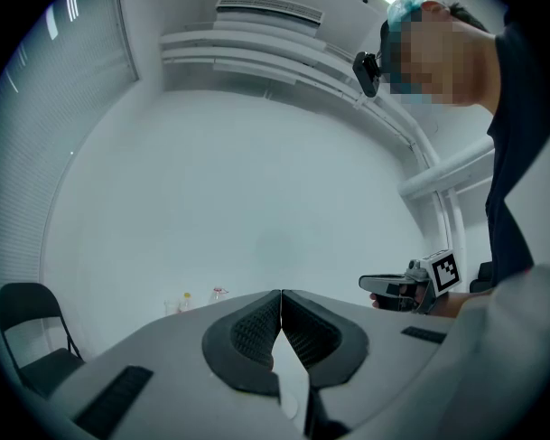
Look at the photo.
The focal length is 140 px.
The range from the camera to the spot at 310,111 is 49.1in.
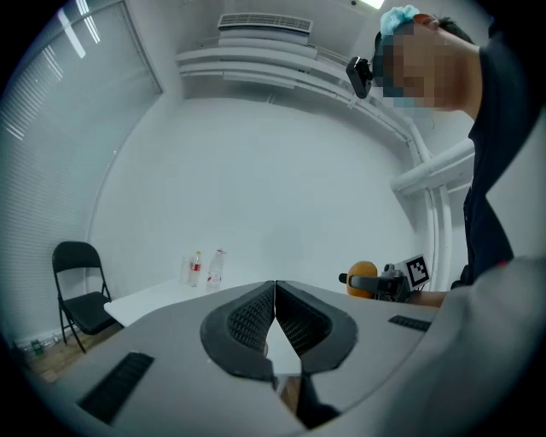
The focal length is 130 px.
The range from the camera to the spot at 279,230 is 37.6in.
